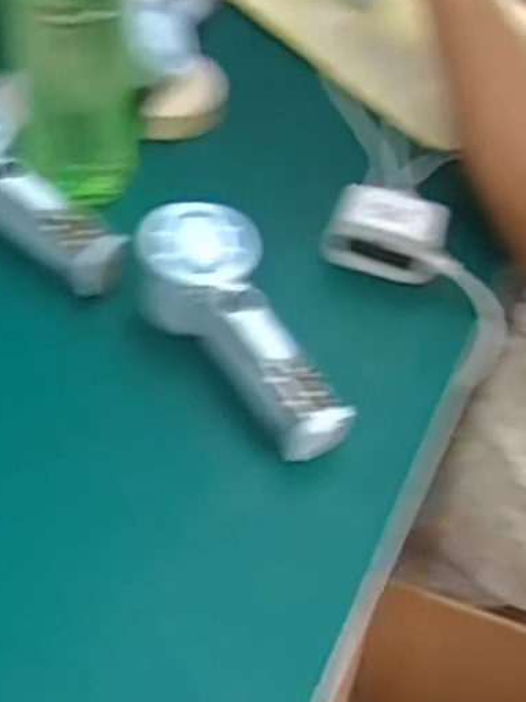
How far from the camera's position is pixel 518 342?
699 millimetres

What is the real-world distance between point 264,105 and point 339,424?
29.3cm

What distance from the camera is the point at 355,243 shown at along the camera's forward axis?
0.531 m

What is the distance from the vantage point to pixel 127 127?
0.561m

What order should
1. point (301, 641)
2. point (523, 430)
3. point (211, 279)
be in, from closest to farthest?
point (211, 279), point (301, 641), point (523, 430)

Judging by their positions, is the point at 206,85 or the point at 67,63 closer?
the point at 67,63

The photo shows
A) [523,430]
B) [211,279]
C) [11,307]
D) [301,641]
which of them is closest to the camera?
[211,279]

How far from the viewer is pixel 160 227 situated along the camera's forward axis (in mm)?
479

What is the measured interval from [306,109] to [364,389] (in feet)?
0.704

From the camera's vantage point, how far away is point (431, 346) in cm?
53.1

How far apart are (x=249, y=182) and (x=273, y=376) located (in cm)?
20.6

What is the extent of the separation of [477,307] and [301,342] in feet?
0.374

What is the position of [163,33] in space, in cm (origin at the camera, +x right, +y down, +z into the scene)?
(-6.8, -21.5, 58.4)

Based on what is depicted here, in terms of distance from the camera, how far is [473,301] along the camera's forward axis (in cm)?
52.9

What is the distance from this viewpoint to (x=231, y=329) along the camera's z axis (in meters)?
0.453

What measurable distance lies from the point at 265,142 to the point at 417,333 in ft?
0.610

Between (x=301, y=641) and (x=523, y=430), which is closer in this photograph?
(x=301, y=641)

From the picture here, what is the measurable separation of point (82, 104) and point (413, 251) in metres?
0.215

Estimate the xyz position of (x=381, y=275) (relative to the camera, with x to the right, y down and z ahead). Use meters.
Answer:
(0.073, -0.047, 0.538)

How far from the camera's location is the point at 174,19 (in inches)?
23.07

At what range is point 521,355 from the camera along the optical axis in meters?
0.691

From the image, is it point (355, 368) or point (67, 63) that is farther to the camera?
point (355, 368)

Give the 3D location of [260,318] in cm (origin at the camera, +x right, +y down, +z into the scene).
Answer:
(-0.2, -1.7, 45.4)
